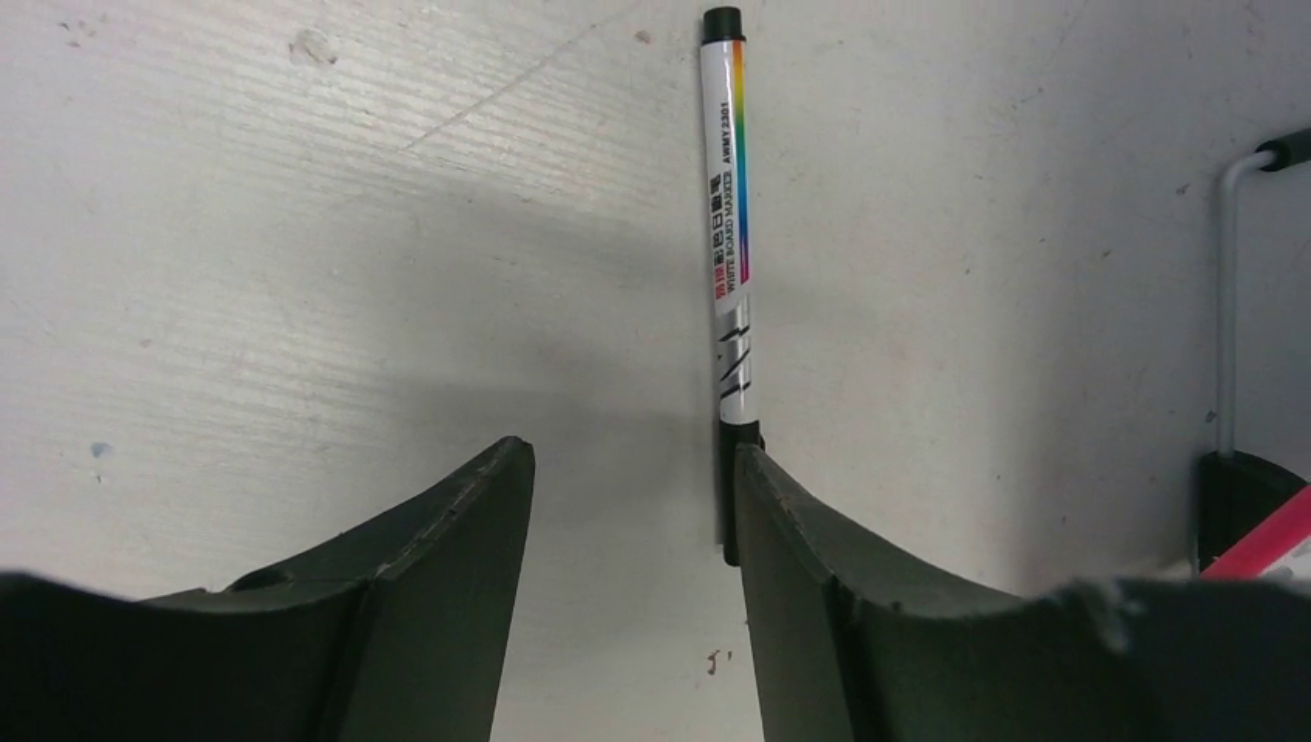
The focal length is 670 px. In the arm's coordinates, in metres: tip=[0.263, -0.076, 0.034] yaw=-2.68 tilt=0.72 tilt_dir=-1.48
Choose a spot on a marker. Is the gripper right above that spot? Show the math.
Marker: pixel (730, 124)
Going straight down, the gripper lands at: (601, 421)
Offset right in the picture ~ 0.032 m
Offset up in the picture ~ 0.075 m
Picture right, in the arm's axes = (cos(yaw), sin(yaw)) = (cos(-2.68), sin(-2.68)) = (-0.895, -0.445)
Picture up, in the arm's axes = (-sin(yaw), cos(yaw)) = (0.445, -0.895)
Move = offset right * picture right + offset up * picture up = 0.032 * (-0.895, -0.445) + 0.075 * (0.445, -0.895) = (0.005, -0.081) m
Target = tip + move = (0.263, -0.076) + (0.005, -0.081) = (0.268, -0.157) m
Distance to move = sqrt(0.005**2 + (-0.081)**2) = 0.081 m
Lined up (within 0.02 m)? 0.081 >= 0.02, so no
